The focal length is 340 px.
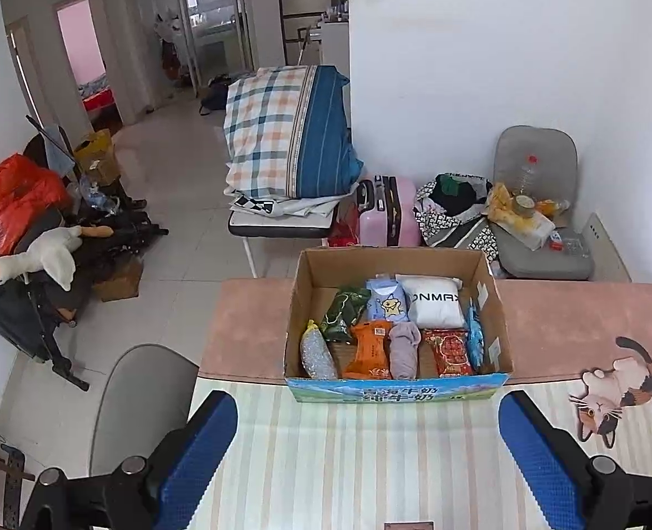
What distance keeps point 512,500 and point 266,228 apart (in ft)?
3.932

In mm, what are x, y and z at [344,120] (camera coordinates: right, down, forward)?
(59, -577, 1273)

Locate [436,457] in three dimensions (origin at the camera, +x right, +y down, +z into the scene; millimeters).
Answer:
(169, 303, 456)

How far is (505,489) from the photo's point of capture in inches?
15.65

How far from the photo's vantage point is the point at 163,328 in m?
1.579

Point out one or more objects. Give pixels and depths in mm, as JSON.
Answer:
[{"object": "silver pouch", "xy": [317, 356], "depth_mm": 545}, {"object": "cardboard box", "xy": [396, 318], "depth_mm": 602}, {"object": "red pack", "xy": [449, 351], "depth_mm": 530}, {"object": "white pillow", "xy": [435, 299], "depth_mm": 584}, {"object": "grey cloth roll", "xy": [404, 348], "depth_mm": 539}, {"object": "green bag", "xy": [344, 306], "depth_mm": 607}]

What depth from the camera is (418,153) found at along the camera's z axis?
130.5cm

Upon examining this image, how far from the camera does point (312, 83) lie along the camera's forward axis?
1.244 meters

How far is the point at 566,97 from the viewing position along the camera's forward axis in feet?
3.170

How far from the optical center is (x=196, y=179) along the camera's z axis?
2488mm

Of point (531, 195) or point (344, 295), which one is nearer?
point (344, 295)

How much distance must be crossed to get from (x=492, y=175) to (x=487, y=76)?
451 millimetres

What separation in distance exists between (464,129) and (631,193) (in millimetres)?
688

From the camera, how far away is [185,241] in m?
1.997

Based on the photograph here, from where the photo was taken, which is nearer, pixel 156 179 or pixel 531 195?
pixel 531 195

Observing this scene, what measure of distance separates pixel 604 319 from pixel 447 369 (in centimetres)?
43.9

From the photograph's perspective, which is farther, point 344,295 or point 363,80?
point 363,80

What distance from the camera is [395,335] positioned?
0.551 metres
